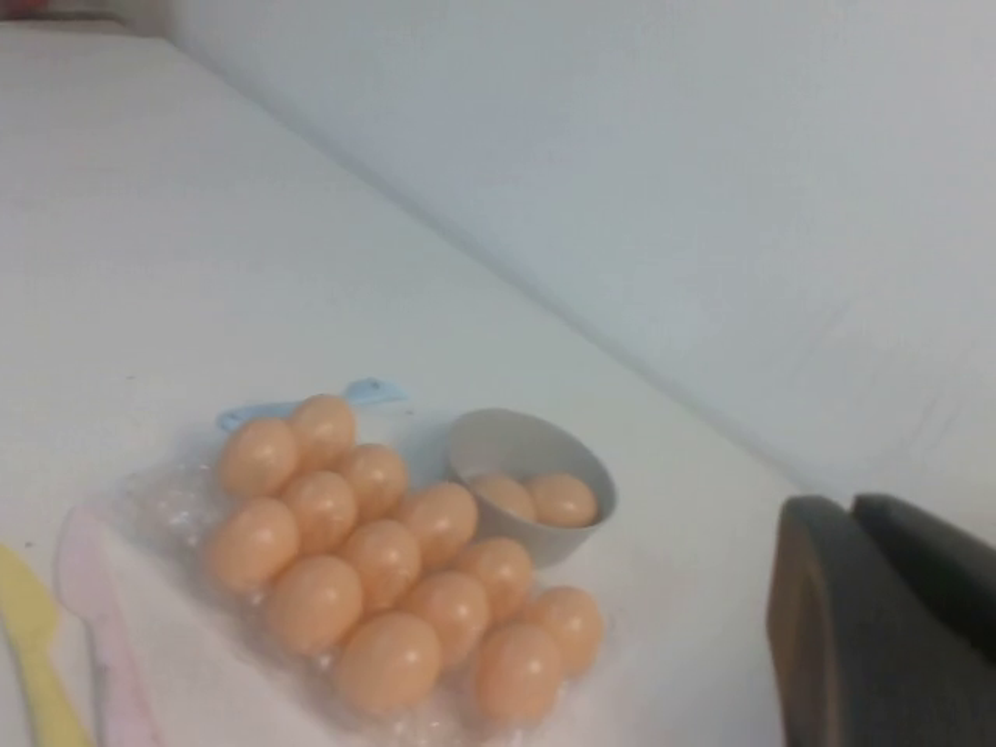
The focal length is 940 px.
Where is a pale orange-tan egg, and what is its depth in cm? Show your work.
Pixel: (260, 458)
Opposite edges: (220, 458), (298, 458)
Size in pixels = 298 − 220 = 78 px
True size ≈ 4.3 cm
Distance = focal length × true size ÷ size in pixels = 940 × 4.3 ÷ 78 = 51.8 cm
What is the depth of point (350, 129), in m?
1.085
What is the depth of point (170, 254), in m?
0.783
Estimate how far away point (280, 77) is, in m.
1.130
